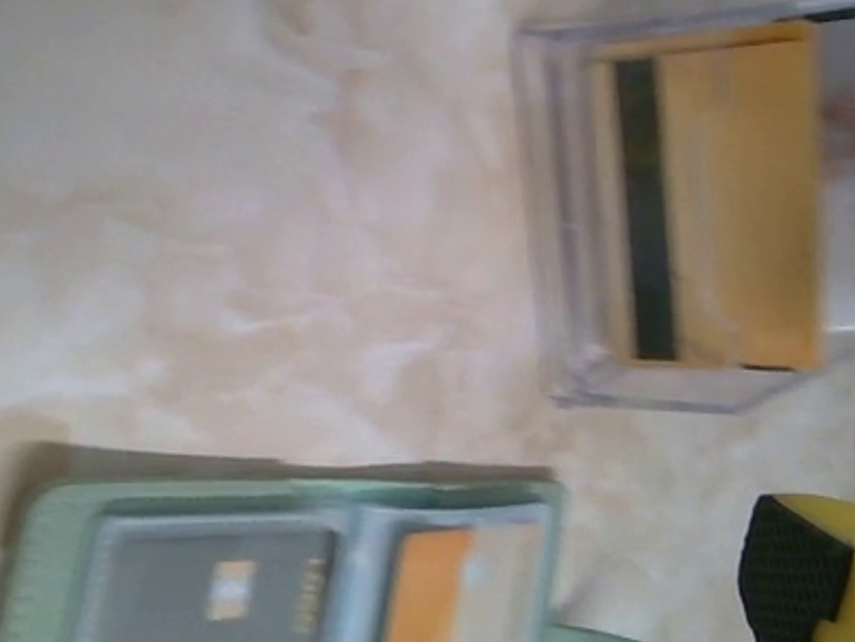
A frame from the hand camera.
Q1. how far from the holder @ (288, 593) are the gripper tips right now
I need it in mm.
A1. I estimate 89 mm.

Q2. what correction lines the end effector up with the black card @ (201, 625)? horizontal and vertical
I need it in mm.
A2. Move the gripper 27 mm to the left and 66 mm down.

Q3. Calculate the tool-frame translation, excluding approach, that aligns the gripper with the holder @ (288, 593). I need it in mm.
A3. In the gripper frame, pointing the fingers straight at the holder @ (288, 593) calls for a shift of 11 mm to the left and 71 mm down.

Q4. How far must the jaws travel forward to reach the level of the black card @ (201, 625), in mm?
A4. 40 mm in the pointing direction.

